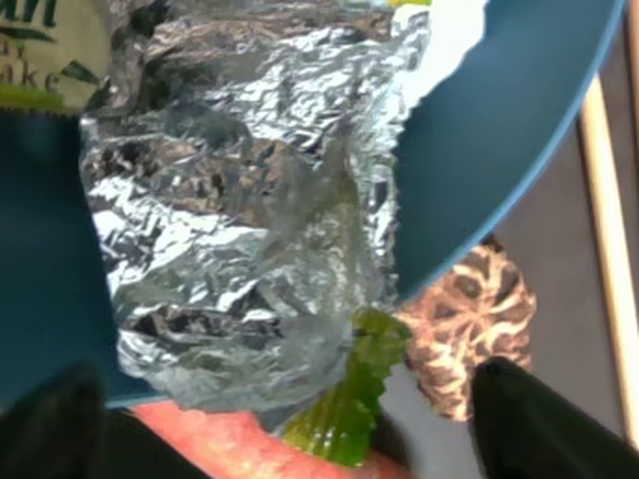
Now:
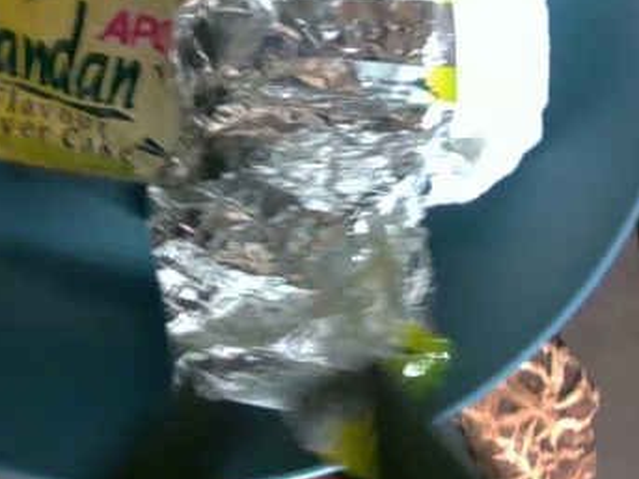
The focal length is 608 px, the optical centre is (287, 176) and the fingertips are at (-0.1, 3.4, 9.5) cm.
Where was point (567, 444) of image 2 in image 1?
[502, 348]
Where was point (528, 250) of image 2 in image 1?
[465, 149]
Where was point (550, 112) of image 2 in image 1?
[493, 5]
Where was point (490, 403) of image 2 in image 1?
[426, 309]
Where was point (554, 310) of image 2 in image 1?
[488, 210]
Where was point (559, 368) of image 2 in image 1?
[497, 272]
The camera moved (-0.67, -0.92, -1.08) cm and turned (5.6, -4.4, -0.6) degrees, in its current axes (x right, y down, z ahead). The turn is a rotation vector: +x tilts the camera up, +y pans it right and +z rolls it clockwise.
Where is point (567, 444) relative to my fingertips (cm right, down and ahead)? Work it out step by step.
Match in image 1: (502, 348)
Lens distortion: small, but the point shifts too little to triangulate reliably
Depth by eye ≈ 15.1 cm
Right of the camera = (x - centre x) × depth / focal length = (567 - 287) × 15.1 / 608 = 7.0 cm
Down from the camera = (y - centre y) × depth / focal length = (444 - 176) × 15.1 / 608 = 6.7 cm
From the fingertips = (right, down, depth) - fingertips = (7.0, 6.7, 15.1) - (-0.1, 3.4, 9.5) = (7.1, 3.3, 5.6) cm
Would closing now pinch that exact spot? no
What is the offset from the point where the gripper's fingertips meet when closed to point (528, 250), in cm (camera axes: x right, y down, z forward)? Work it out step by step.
Match in image 1: (465, 149)
Lens distortion: small
With the camera's turn undone = (465, 149) rotated by (-5.6, 4.4, 0.6) degrees = (517, 211)
Parallax in y = 211 - 250 = -39 px
Pixels from centre = 211 - 176 = 35 px
Depth = (focal length × move down - pixels from centre × move ahead) / parallax = (608 × (-0.92) - 35 × (-1.08)) / (-39) = (-559.36 - (-37.8)) / (-39) = -521.56 / (-39) = 13.4 cm
Right of the camera = (x - centre x) × depth / focal length = (528 - 287) × 13.4 / 608 = 5.3 cm
Down from the camera = (y - centre y) × depth / focal length = (250 - 176) × 13.4 / 608 = 1.6 cm
From the fingertips = (right, down, depth) - fingertips = (5.3, 1.6, 13.4) - (-0.1, 3.4, 9.5) = (5.4, -1.8, 3.9) cm
Would closing now pinch that exact spot? no
